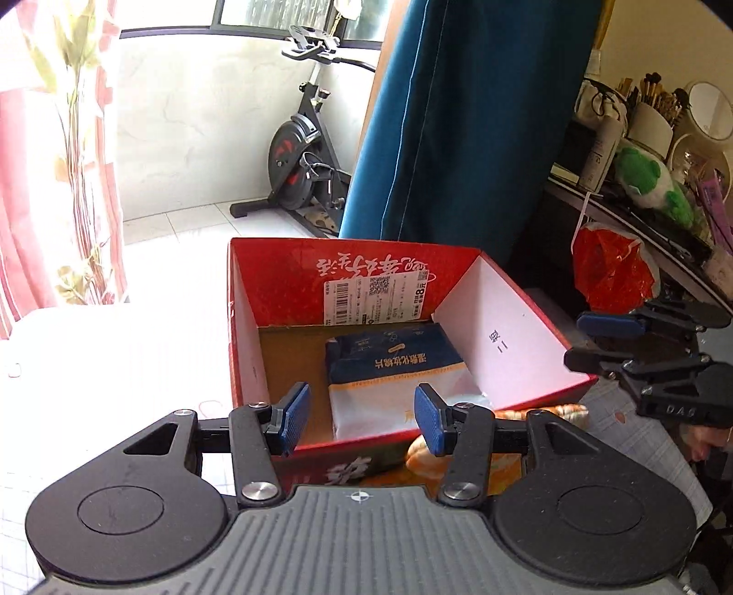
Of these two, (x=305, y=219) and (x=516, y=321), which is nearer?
(x=516, y=321)

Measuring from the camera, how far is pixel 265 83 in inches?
61.09

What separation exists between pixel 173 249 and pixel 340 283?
1.345m

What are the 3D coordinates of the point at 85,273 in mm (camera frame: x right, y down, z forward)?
(-584, -76, 550)

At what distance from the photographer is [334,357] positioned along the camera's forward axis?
1.178ft

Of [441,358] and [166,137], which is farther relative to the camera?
[166,137]

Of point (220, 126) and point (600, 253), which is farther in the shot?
point (220, 126)

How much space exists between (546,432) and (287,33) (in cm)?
213.6

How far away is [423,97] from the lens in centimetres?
36.3

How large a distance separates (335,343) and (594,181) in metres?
0.537

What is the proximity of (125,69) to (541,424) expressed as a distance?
1919mm

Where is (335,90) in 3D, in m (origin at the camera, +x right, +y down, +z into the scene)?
(-0.129, -1.113, 1.487)

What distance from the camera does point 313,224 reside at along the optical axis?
1.706 meters

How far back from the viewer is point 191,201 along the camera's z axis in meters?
1.733

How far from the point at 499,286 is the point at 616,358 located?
0.207 meters

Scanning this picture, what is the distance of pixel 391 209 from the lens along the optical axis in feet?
1.500

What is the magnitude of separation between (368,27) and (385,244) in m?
1.929

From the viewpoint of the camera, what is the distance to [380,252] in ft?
1.233

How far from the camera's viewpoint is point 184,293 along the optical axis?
3.914 feet

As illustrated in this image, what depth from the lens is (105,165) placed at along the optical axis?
584 mm

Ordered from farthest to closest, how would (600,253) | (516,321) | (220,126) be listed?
1. (220,126)
2. (600,253)
3. (516,321)

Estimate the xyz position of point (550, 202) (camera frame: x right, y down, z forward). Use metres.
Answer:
(0.375, -0.210, 0.580)

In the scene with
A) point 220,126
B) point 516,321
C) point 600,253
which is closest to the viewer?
point 516,321
